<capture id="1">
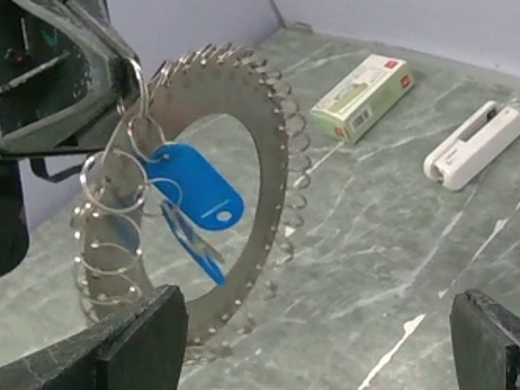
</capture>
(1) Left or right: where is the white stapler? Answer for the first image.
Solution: right
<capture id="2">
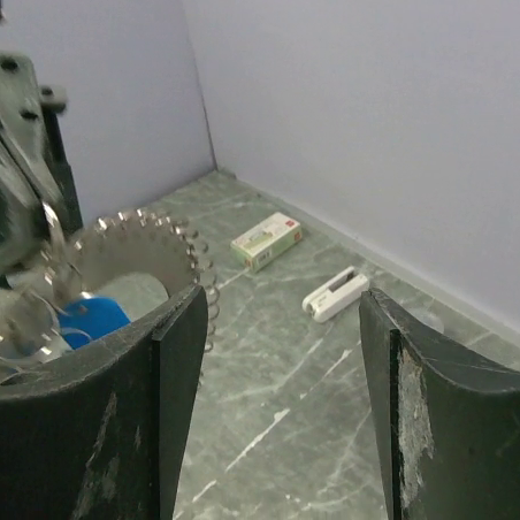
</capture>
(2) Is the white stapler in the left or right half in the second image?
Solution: right
